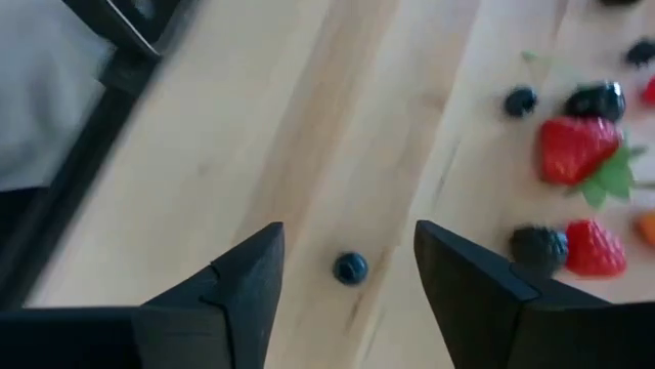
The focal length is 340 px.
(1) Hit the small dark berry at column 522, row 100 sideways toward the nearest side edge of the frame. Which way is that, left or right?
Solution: Right
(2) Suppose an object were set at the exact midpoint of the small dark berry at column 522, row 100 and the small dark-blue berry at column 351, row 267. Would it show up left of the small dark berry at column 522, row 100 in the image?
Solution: Yes
